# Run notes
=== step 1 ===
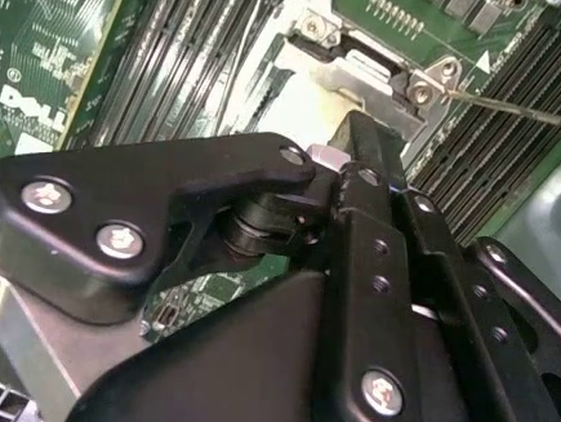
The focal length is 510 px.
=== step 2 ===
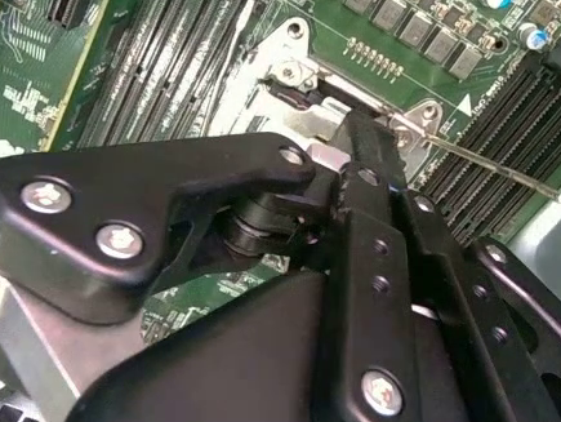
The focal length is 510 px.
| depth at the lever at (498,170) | 0.189 m |
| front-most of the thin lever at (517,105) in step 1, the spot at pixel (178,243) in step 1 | the spot at pixel (178,243) in step 1 |
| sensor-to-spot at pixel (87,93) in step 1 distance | 0.171 m |
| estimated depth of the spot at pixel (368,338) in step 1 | 0.071 m |
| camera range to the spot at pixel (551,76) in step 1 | 0.178 m |
